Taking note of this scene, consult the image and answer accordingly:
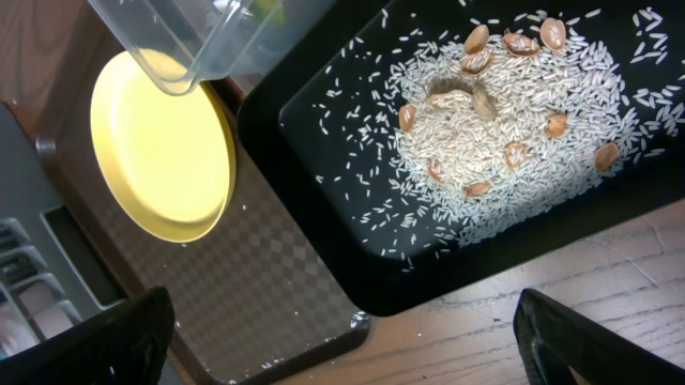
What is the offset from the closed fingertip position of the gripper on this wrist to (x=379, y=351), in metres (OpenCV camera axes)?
(0.036, 0.109, 0.216)

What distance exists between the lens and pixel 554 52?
19.3 centimetres

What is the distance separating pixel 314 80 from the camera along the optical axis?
0.260 meters

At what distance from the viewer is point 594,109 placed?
19.3cm

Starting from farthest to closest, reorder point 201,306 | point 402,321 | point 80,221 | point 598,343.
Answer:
point 80,221, point 201,306, point 402,321, point 598,343

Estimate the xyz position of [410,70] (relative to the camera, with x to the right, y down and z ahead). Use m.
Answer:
(0.047, -0.080, 0.228)

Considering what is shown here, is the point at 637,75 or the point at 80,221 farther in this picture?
the point at 80,221

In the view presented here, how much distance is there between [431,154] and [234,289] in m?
0.252

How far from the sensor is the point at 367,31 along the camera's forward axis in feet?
0.766

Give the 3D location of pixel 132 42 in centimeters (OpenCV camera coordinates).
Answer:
(-11.5, -8.3, 19.1)

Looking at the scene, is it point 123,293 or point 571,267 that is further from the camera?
point 123,293

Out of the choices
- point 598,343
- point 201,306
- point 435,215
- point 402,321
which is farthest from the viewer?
point 201,306

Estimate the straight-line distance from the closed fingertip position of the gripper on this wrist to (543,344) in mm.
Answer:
50

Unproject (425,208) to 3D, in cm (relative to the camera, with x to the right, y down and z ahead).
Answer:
(6.2, 1.2, 25.2)

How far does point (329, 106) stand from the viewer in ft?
0.857

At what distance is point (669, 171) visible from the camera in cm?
18.3

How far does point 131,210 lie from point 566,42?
16.32 inches

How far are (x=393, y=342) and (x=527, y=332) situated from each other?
235 mm

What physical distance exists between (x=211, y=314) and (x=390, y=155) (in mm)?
288

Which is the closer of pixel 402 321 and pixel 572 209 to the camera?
pixel 572 209

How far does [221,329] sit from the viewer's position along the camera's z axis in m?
0.398

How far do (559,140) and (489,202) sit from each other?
0.055 meters

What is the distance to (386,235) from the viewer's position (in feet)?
0.893

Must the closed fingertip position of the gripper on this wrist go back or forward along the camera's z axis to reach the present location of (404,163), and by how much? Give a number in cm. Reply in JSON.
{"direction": "forward", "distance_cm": 15.4}

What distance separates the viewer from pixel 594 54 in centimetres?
18.6

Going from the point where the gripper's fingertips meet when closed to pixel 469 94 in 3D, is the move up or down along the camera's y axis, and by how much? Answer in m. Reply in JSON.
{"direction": "up", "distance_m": 0.095}

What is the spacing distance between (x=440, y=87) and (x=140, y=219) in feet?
1.102
